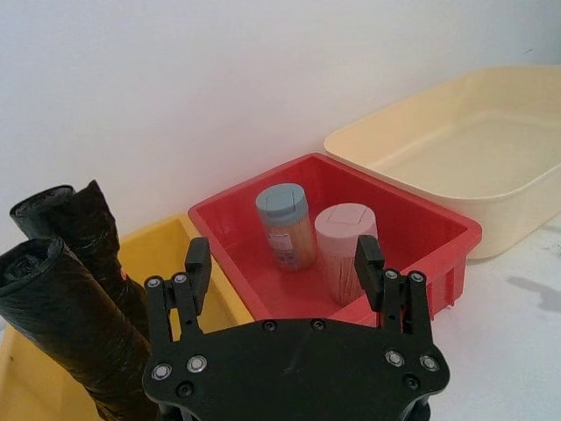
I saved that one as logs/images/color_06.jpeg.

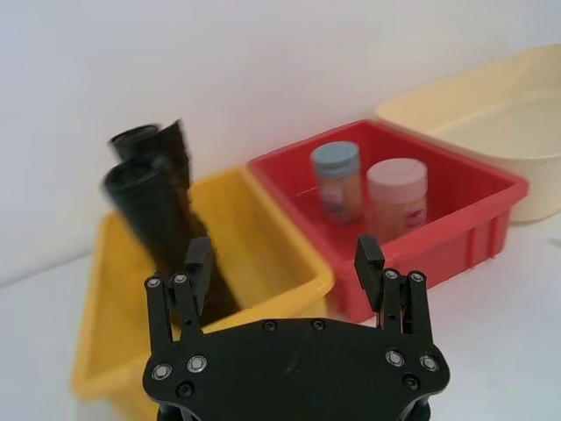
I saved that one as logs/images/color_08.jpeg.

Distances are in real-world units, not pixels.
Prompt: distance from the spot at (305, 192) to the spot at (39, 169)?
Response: around 333 mm

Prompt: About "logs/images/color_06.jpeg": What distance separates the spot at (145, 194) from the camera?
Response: around 414 mm

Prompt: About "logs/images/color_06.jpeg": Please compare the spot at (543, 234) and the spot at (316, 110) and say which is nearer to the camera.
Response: the spot at (543, 234)

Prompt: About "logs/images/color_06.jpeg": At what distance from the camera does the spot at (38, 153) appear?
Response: around 341 mm

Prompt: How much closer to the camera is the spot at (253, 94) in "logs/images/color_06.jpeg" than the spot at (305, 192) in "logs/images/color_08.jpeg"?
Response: 67 mm

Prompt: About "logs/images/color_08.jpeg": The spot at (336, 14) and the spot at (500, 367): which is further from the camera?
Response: the spot at (336, 14)

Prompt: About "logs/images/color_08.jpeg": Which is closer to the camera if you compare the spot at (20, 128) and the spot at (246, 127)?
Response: the spot at (20, 128)

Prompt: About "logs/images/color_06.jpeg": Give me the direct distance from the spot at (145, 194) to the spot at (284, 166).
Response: around 182 mm

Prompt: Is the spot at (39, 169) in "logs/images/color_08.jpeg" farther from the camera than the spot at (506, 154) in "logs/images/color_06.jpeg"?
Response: no

